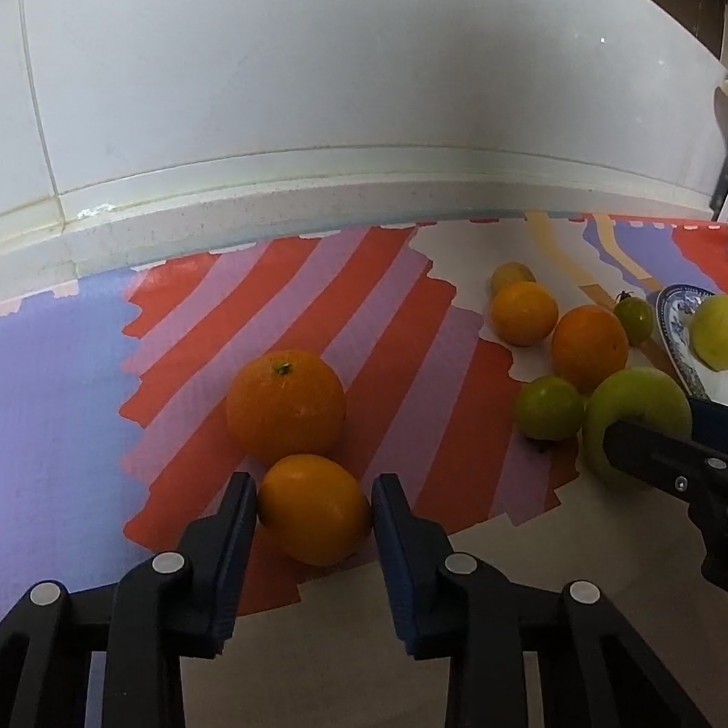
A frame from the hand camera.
- How must the large yellow-green fruit seen at (647, 396) translate in the camera frame (left/right, up/down, forward/back) to arrive where the small orange seen at (312, 507) is?
a) left: 4.7 inches, up: 1.1 inches, back: 0.4 inches
b) right: 4.7 inches, down: 1.1 inches, back: 0.4 inches
c) left: 4.7 inches, down: 1.1 inches, back: 0.4 inches
d) right: 4.7 inches, up: 1.1 inches, back: 0.4 inches
- c) left: 4.7 inches, down: 1.1 inches, back: 0.4 inches
- Is the small orange seen at (312, 507) less than 3 inches wide from edge to edge?
a) No
b) Yes
- b) Yes
- The large orange seen at (285, 403) is where the large yellow-green fruit seen at (647, 396) has to end up. Which way does it move, left or right?
a) left
b) right
- a) left
